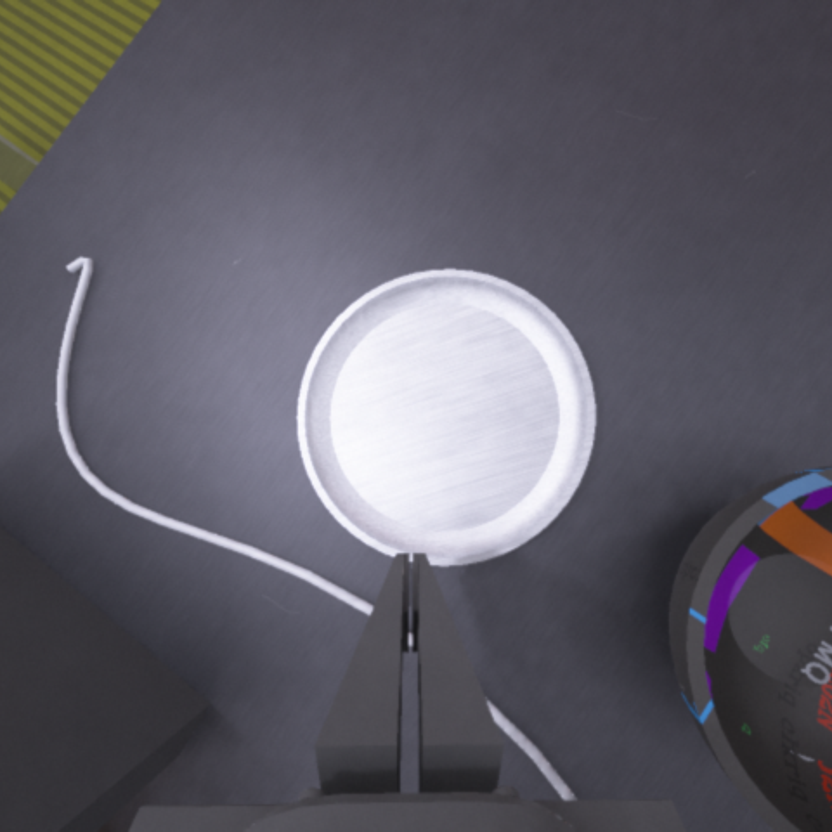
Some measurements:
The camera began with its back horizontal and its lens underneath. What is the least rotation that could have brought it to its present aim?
12 degrees
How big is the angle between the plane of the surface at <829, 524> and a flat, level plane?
40 degrees
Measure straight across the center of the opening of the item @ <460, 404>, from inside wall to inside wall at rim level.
12 centimetres
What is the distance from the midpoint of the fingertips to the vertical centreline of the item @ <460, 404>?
6 centimetres
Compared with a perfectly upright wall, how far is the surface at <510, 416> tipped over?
90 degrees
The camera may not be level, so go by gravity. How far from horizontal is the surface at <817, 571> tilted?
1 degree
